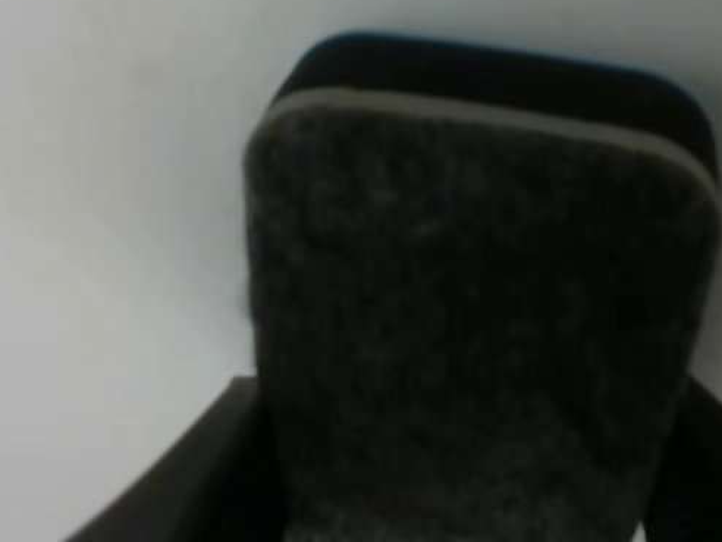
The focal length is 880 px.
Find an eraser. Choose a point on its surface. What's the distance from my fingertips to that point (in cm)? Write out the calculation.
Where the fingertips would meet: at (464, 422), depth ≈ 12.0 cm
Eraser: at (479, 322), depth ≈ 9.4 cm
Ahead = object depth - fingertip depth = 9.4 - 12.0 = -2.6 cm
Right of the fingertips ≈ 0.1 cm
Down from the fingertips ≈ -1.7 cm
Total distance = √(ahead² + right² + down²) = √((-2.6)² + 0.1² + (-1.7)²) = 3.1 cm
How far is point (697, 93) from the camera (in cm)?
9.7
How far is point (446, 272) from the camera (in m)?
0.092
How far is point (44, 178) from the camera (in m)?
0.118
